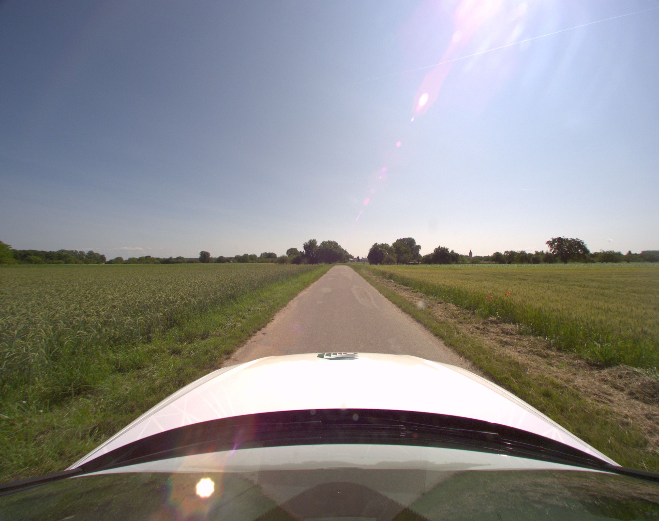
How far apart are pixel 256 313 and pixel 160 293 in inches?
93.0

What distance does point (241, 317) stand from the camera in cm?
648

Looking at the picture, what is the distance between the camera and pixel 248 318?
620 cm

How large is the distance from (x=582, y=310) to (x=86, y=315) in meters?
9.42

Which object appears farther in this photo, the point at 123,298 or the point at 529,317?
the point at 123,298

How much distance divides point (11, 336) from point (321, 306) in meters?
6.31

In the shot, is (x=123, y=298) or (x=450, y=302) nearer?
(x=123, y=298)

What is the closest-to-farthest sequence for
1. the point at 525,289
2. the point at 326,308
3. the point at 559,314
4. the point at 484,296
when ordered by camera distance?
the point at 559,314 < the point at 484,296 < the point at 326,308 < the point at 525,289

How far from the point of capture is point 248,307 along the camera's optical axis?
25.3ft

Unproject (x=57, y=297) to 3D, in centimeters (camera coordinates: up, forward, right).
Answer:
(-98, 646, -724)

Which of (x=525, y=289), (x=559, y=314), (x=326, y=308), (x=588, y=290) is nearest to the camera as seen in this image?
(x=559, y=314)

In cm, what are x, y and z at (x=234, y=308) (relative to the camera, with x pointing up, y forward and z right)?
(-150, 760, -307)

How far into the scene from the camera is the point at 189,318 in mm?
5711

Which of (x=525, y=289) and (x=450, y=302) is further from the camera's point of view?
(x=525, y=289)

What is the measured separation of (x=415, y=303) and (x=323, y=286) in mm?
7146

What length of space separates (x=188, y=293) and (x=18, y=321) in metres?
3.30

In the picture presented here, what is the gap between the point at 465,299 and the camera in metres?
7.73

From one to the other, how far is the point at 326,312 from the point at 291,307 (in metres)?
1.54

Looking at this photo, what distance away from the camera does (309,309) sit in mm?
7877

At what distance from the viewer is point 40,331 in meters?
3.26

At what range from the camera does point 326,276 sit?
78.6ft

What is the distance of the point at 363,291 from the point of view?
40.2ft

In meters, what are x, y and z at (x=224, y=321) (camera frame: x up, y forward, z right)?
(-1.44, 5.74, -2.56)
